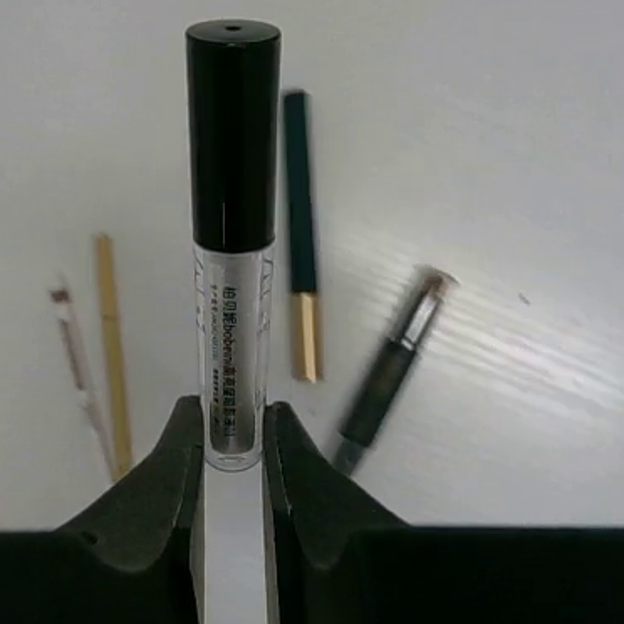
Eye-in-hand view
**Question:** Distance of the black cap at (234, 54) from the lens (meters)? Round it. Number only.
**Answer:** 0.08

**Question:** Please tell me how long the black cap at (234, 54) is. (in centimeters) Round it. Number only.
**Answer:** 3

